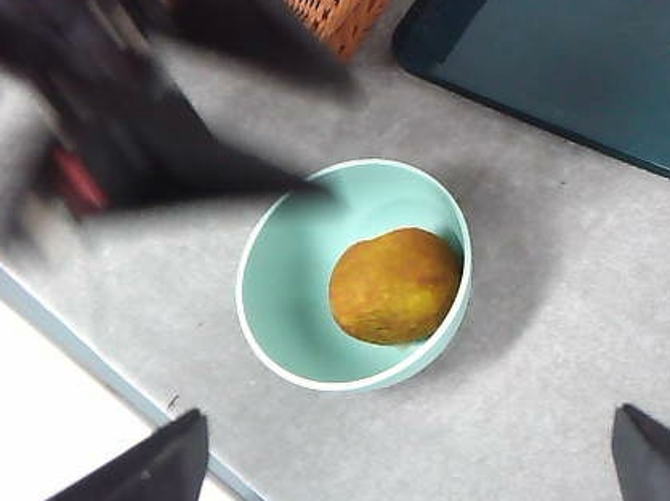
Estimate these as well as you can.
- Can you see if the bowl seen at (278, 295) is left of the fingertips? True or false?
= True.
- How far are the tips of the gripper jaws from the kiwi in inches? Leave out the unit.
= 8.7
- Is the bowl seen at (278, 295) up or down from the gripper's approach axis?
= down
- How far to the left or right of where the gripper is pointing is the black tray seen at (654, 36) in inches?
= right: 5.4
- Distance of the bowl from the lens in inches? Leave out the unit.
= 15.1
